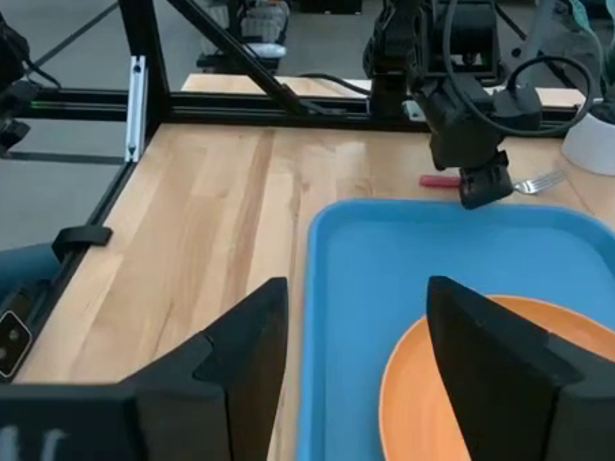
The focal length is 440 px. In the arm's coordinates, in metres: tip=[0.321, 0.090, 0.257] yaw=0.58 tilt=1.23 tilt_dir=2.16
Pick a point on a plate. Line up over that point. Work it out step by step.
Plate: at (418, 426)
Going straight down, the gripper lands: below the picture
Offset right in the picture ~ 0.063 m
Offset up in the picture ~ 0.085 m
Picture right, in the arm's axes = (cos(yaw), sin(yaw)) = (cos(0.58), sin(0.58)) = (0.836, 0.548)
Picture up, in the arm's axes = (-sin(yaw), cos(yaw)) = (-0.548, 0.836)
Move = offset right * picture right + offset up * picture up = 0.063 * (0.836, 0.548) + 0.085 * (-0.548, 0.836) = (0.006, 0.106) m
New position = tip + move = (0.321, 0.090) + (0.006, 0.106) = (0.327, 0.196) m
Length of the move = sqrt(0.006**2 + 0.106**2) = 0.106 m
Lined up already (within 0.02 m)? 0.106 >= 0.02, so no
